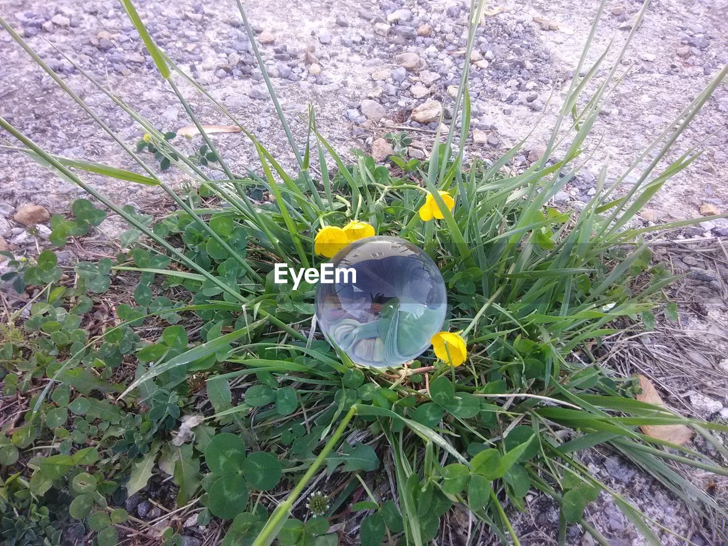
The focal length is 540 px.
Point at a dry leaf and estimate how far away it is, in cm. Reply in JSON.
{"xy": [661, 429], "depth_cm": 34.6}
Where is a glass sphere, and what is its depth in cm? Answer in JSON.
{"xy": [381, 302], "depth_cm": 31.7}
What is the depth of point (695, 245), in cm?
44.5
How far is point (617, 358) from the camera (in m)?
0.374
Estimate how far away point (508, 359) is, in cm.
34.6
